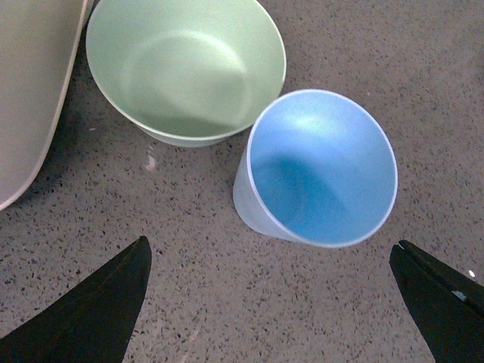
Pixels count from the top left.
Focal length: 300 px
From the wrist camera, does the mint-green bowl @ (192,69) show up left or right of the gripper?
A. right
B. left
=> B
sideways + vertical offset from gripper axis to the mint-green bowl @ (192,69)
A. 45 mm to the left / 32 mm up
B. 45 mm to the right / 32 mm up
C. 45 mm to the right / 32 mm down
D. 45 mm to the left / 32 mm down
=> A
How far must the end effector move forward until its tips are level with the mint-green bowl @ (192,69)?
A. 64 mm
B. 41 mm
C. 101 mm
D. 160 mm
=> D
